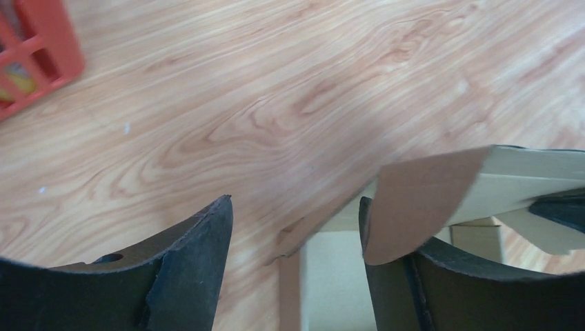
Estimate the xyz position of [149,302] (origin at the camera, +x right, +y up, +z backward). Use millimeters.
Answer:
(-32, -29, -64)

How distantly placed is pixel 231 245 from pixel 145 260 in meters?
0.159

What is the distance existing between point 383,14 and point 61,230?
1.124 ft

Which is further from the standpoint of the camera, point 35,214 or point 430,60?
point 430,60

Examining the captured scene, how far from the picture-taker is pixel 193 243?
91 millimetres

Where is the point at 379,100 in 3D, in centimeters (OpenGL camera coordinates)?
(8.0, 6.7, -29.5)

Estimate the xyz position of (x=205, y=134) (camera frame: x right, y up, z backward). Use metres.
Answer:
(-0.072, 0.026, -0.233)

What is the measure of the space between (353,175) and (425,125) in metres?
0.105

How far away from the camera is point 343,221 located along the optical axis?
0.756 feet

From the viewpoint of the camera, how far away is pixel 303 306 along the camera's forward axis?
222mm

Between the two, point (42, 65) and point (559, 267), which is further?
point (559, 267)

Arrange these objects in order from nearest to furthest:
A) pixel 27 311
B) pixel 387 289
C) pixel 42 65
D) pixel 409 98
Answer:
pixel 27 311 < pixel 387 289 < pixel 42 65 < pixel 409 98

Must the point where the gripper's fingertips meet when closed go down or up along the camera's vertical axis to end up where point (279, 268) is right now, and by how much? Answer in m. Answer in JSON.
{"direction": "down", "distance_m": 0.062}

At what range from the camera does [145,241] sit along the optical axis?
9.0 centimetres

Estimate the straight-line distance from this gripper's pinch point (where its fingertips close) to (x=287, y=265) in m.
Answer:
0.103

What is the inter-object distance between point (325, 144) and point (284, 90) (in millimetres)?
60

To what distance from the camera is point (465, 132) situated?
328mm

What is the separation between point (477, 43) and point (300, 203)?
30.4 centimetres

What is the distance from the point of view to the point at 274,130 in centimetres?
25.2

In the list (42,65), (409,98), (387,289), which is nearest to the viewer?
(387,289)

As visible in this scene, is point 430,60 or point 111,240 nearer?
point 111,240

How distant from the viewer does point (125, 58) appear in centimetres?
22.1

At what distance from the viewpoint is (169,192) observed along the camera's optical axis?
21.7cm

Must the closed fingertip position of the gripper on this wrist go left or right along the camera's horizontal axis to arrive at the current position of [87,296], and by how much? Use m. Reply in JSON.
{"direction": "left", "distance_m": 0.033}

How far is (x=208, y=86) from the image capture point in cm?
23.9

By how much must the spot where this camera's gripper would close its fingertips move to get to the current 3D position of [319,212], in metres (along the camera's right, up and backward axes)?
(0.019, -0.019, -0.097)

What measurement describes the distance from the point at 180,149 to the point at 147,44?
0.087 meters
